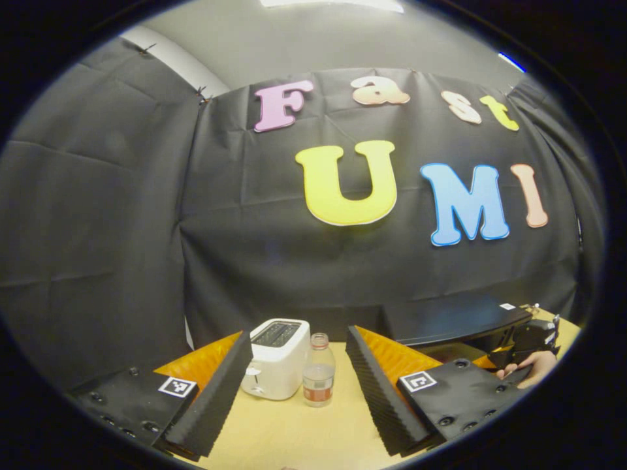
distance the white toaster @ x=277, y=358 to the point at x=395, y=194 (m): 0.616
